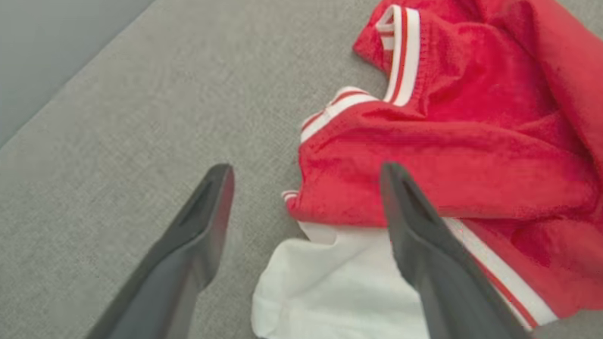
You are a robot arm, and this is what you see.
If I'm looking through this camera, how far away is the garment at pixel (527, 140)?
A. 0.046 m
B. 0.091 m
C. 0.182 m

C

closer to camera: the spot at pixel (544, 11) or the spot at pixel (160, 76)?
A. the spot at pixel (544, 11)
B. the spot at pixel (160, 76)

A

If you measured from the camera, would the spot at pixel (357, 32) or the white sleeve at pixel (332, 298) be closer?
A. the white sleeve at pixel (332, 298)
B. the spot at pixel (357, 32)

A

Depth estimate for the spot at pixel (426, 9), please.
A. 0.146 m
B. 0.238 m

B

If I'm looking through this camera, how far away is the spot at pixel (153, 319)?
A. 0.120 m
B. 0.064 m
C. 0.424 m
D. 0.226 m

B

